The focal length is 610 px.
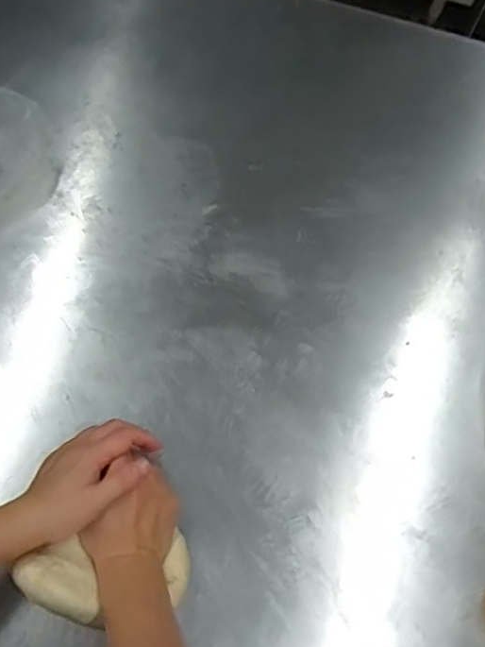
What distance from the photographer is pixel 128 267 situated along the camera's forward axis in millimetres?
673

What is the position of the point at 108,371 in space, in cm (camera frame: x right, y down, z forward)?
(-13.7, 5.0, 61.3)

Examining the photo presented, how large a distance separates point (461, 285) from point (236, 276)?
0.839ft

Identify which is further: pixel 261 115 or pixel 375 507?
pixel 261 115

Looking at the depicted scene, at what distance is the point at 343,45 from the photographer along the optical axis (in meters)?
0.852

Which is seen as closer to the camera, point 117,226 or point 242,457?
point 242,457

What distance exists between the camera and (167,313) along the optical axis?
65.2cm

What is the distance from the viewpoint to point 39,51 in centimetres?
81.3

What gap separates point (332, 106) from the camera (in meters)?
0.814

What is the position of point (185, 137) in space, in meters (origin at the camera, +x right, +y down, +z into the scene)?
(-0.070, -0.218, 0.755)

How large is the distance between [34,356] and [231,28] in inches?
20.09

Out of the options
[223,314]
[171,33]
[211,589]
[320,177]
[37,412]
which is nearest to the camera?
[211,589]

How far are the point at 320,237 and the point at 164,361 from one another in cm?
23.8

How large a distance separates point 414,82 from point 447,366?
15.24 inches

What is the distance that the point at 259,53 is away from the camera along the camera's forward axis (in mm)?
834

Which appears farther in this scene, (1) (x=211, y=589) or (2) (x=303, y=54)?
(2) (x=303, y=54)

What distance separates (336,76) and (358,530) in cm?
57.0

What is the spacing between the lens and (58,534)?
0.465 meters

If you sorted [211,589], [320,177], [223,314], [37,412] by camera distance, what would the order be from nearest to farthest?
1. [211,589]
2. [37,412]
3. [223,314]
4. [320,177]

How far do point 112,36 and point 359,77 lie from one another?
1.067 feet

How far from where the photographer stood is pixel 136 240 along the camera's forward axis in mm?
691

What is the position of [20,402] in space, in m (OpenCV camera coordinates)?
(-0.227, 0.081, 0.603)

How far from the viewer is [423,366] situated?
67.5cm
